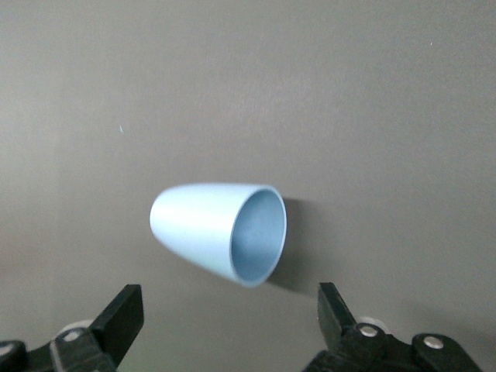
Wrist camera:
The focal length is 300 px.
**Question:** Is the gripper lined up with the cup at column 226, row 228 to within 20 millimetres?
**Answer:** No.

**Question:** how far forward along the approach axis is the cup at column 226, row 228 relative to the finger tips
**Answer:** It's 1.7 inches.

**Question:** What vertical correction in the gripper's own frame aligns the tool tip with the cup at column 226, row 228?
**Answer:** It's 1.3 inches up in the gripper's frame.

